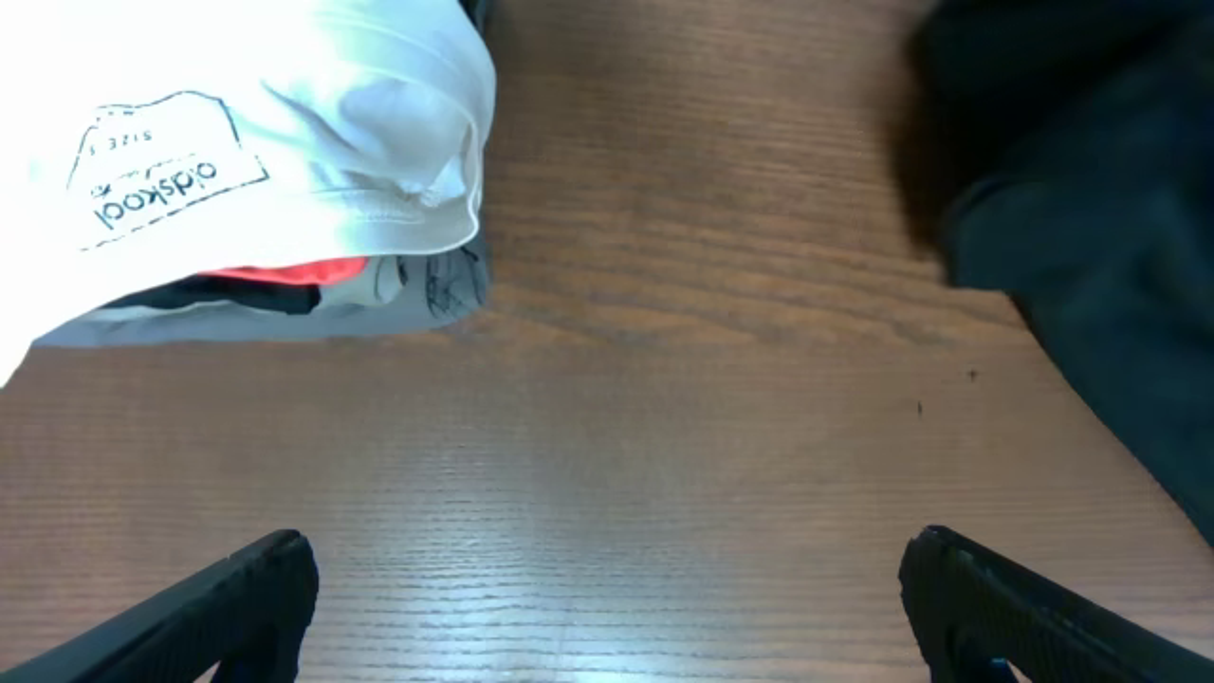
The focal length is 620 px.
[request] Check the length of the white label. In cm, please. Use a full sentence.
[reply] From one end to the other, the white label is roughly 5.0 cm.
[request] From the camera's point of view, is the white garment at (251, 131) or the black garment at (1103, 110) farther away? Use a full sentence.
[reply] From the camera's viewpoint, the farther of the black garment at (1103, 110) and the white garment at (251, 131) is the black garment.
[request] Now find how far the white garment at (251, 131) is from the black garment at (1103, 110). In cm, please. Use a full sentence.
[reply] The direct distance between the black garment at (1103, 110) and the white garment at (251, 131) works out to 33.9 cm.
